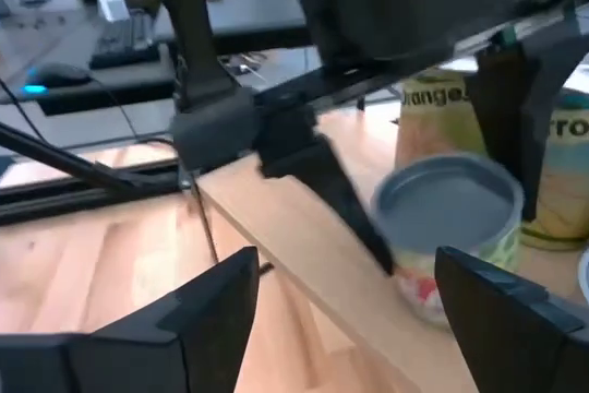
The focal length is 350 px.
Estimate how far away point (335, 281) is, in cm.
21.2
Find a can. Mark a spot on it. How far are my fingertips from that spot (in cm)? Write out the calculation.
Where the fingertips would meet: at (351, 259), depth ≈ 10.9 cm
Can: at (446, 202), depth ≈ 16.9 cm
Forward = object depth - fingertip depth = 16.9 - 10.9 = 6.0 cm
Right of the fingertips ≈ 5.2 cm
Down from the fingertips ≈ -1.7 cm
Straight-line distance = √(forward² + right² + down²) = √(6.0² + 5.2² + (-1.7)²) = 8.1 cm
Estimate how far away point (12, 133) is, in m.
0.43
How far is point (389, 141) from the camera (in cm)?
34.3
